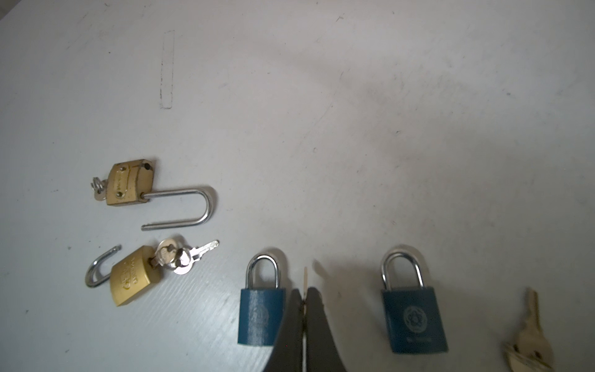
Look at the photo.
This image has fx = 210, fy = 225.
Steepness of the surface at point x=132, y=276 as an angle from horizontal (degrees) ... 4
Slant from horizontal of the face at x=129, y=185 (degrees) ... 7
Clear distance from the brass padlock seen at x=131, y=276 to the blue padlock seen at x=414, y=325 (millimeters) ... 99
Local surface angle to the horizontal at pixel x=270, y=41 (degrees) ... 0
